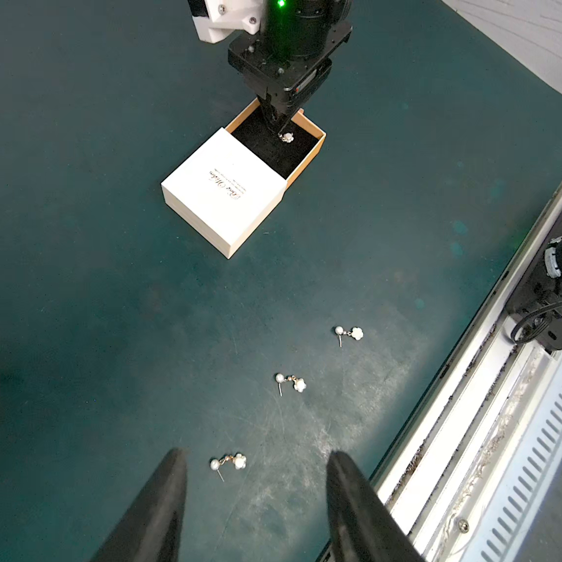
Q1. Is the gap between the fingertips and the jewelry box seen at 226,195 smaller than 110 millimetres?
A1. No.

